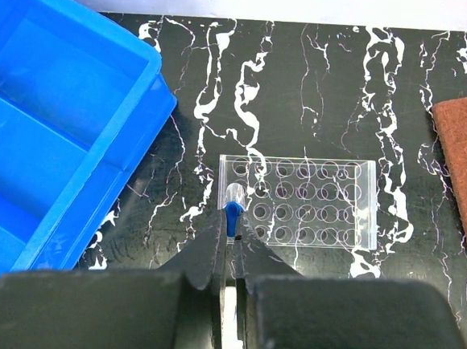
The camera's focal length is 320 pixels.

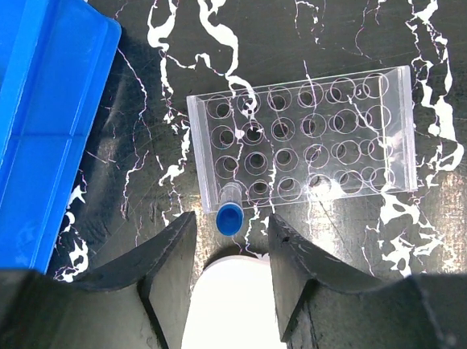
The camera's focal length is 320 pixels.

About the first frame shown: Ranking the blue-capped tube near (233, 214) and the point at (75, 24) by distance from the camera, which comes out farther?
point at (75, 24)
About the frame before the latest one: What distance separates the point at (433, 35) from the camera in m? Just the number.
0.317
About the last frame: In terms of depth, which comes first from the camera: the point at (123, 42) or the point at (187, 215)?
point at (187, 215)
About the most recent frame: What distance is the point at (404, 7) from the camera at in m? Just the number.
0.209
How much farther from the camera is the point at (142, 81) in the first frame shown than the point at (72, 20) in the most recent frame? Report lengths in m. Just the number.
0.051
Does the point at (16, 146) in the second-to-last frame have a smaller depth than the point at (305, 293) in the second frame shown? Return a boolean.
False
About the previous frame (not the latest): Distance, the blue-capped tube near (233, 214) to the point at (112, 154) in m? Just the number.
0.148
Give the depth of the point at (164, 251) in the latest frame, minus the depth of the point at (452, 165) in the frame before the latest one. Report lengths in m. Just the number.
-0.194
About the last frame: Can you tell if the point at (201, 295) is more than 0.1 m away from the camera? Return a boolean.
True
